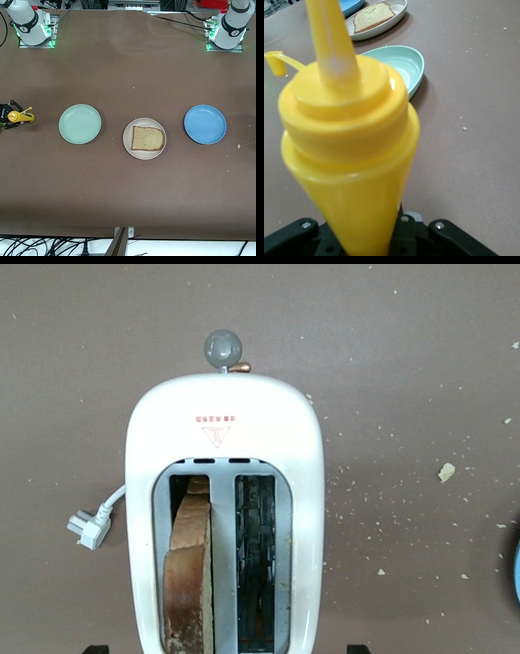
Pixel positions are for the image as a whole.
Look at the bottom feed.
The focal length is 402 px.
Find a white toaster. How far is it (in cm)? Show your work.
Position in the image: (222, 456)
Opposite edges: (127, 516), (322, 509)
Apparent span = sqrt((322 - 127)^2 + (516 - 509)^2) = 195 px
Actual span ≈ 12.5 cm
Distance from the camera = focal length * actual span / apparent span = 402 * 12.5 / 195 = 25.8 cm
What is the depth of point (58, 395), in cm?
40.0
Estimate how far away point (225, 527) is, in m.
0.260
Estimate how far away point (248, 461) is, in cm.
25.0
